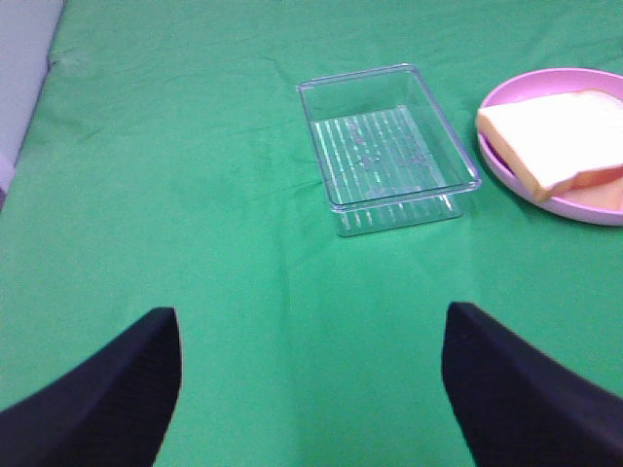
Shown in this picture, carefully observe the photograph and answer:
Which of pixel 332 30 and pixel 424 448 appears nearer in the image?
pixel 424 448

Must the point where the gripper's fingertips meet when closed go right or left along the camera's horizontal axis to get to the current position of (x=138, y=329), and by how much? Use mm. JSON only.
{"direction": "left", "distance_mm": 36}

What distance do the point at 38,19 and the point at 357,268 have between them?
1.948 ft

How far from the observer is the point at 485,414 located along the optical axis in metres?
0.098

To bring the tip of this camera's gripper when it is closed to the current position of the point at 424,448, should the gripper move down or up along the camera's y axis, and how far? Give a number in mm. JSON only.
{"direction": "down", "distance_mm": 127}

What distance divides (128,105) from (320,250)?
13.12 inches

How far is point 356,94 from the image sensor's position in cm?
54.7

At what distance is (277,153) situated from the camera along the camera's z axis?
1.728 ft

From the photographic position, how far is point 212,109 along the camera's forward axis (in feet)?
1.922

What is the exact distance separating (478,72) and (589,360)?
14.62 inches

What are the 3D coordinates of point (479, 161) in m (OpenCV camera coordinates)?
(0.175, -0.052, 0.496)

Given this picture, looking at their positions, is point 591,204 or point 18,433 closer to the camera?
point 18,433

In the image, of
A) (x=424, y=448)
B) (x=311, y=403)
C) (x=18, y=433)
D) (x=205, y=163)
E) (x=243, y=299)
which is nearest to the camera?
(x=18, y=433)

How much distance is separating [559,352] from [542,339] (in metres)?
0.014

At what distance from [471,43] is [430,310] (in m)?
0.411

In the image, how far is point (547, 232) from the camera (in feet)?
1.425

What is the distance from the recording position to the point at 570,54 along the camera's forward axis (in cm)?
60.9

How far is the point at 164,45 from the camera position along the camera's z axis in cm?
69.3

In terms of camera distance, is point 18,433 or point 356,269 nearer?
point 18,433

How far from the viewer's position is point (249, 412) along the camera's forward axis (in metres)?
0.349

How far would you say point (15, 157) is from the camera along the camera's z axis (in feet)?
1.815

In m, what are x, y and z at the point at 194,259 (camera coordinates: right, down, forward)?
(-0.106, 0.043, 0.441)

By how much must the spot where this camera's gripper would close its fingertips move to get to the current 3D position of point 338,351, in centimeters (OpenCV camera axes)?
(2.2, 7.7, 25.3)

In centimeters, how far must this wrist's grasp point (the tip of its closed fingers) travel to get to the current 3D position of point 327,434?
24.7

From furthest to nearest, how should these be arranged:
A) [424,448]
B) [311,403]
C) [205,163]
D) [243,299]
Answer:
[205,163], [243,299], [311,403], [424,448]

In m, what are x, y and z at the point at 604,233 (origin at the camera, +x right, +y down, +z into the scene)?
(0.261, 0.018, 0.429)

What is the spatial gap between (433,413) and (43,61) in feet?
2.169
